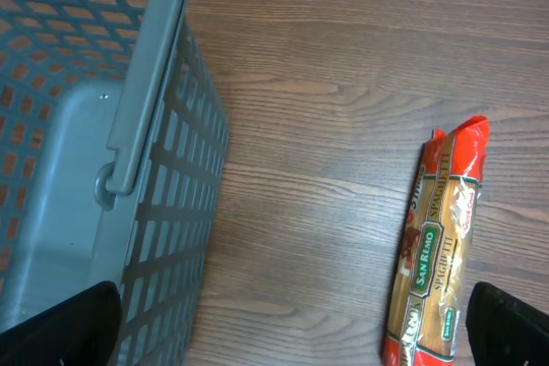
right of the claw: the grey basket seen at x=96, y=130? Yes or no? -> No
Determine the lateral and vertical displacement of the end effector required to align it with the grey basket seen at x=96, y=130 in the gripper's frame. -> Left by 261 mm, then down by 58 mm.
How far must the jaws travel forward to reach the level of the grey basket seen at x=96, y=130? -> 359 mm.
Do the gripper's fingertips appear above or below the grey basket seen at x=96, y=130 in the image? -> Below.
